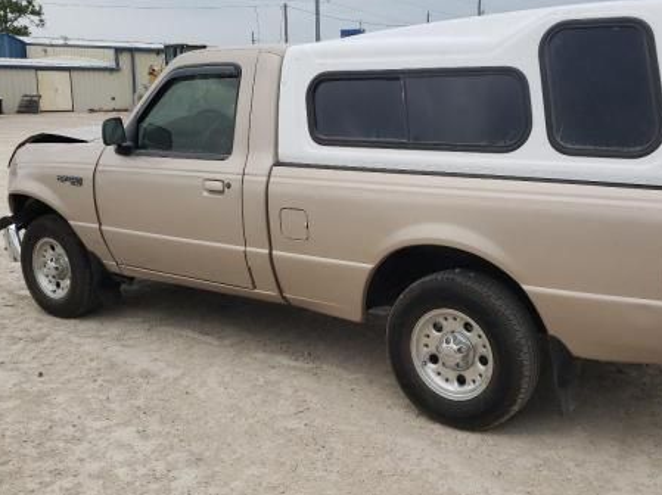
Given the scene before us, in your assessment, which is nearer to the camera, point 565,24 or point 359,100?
point 565,24

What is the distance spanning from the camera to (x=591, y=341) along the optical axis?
335 cm

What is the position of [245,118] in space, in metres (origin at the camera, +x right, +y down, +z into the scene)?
(-0.49, -0.74, 4.45)

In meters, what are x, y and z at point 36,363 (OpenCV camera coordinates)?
(-1.84, 0.72, 4.95)

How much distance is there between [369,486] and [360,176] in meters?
1.53

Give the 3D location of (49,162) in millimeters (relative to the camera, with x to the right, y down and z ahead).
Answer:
(-1963, -593, 5541)

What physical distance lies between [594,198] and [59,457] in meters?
2.74

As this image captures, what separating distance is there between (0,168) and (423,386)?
44.3 feet

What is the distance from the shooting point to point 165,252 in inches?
195

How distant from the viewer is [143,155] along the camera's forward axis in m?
4.99

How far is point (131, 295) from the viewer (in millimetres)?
6367

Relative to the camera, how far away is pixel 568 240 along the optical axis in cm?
327

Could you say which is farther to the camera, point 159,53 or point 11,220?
point 159,53

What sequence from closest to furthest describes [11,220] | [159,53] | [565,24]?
1. [565,24]
2. [11,220]
3. [159,53]

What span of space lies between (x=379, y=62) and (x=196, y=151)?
1394 mm

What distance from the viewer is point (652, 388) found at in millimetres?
4310

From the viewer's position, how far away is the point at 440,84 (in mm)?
3716

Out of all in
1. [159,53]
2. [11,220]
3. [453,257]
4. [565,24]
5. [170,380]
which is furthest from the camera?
[159,53]

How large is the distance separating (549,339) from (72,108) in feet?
138

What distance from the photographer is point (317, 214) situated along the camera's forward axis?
4105 mm

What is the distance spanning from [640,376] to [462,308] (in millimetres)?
1550

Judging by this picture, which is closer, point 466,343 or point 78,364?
point 466,343

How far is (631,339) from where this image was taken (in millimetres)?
3236
